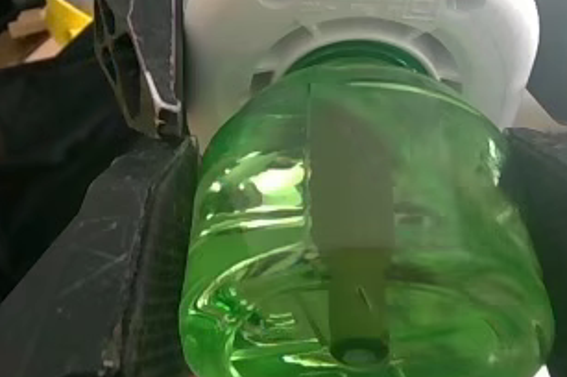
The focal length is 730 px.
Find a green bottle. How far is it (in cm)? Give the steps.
Pixel: (362, 281)
Edge pixels: (193, 234), (527, 234)
Size in the image = 527 - 193 = 334 px
True size ≈ 3.9 cm
Distance = focal length × true size / size in the image = 730 × 3.9 / 334 = 8.5 cm
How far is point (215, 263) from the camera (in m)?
0.083
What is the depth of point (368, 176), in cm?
8.6
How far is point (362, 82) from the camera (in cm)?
9.4
